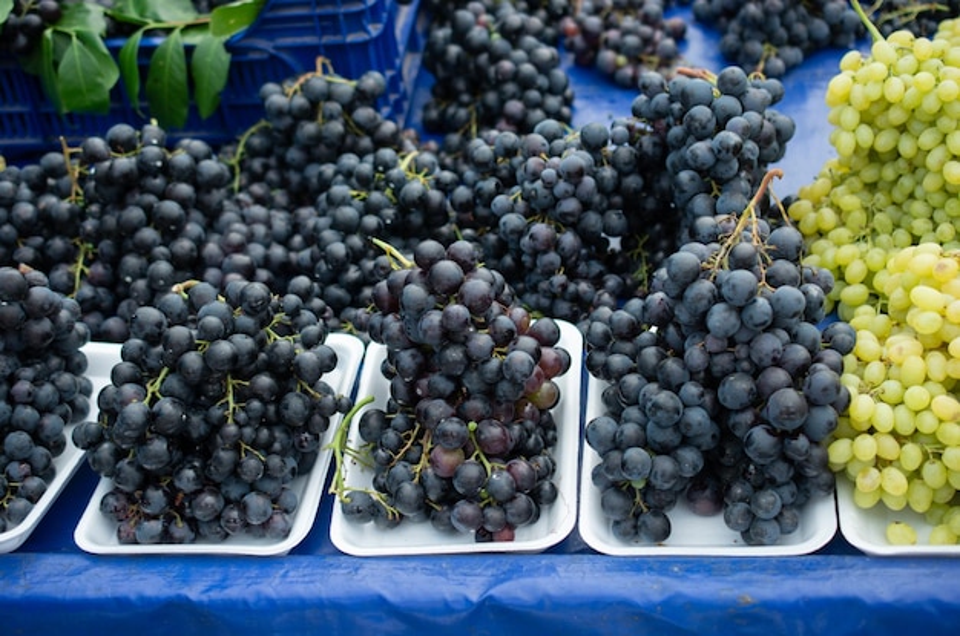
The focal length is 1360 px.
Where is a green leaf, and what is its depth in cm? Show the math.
Position in the image: (169, 81)
Edge pixels: (169, 126), (174, 29)
Apparent size = sqrt((174 - 169)**2 + (126 - 29)**2) = 97 px
Actual size ~ 8.8 cm
Depth = focal length * actual size / apparent size = 1360 * 8.8 / 97 = 123.4 cm
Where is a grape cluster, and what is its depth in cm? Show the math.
Position in the image: (718, 386)
Edge pixels: (663, 540), (764, 184)
Apparent size = sqrt((764 - 663)**2 + (540 - 184)**2) = 370 px
Actual size ~ 24.4 cm
Depth = focal length * actual size / apparent size = 1360 * 24.4 / 370 = 89.7 cm
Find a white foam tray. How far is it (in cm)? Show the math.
Position in the image: (236, 544)
Edge pixels: (95, 554), (362, 357)
Apparent size = sqrt((362 - 95)**2 + (554 - 357)**2) = 332 px
Actual size ~ 23.3 cm
Depth = focal length * actual size / apparent size = 1360 * 23.3 / 332 = 95.4 cm
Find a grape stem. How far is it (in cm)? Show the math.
Position in the image: (746, 218)
Edge pixels: (716, 267), (776, 169)
Apparent size = sqrt((776 - 716)**2 + (267 - 169)**2) = 115 px
Actual size ~ 7.8 cm
Depth = focal length * actual size / apparent size = 1360 * 7.8 / 115 = 92.2 cm
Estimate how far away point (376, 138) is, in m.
1.18
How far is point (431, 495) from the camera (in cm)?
92.2
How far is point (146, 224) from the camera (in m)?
1.10
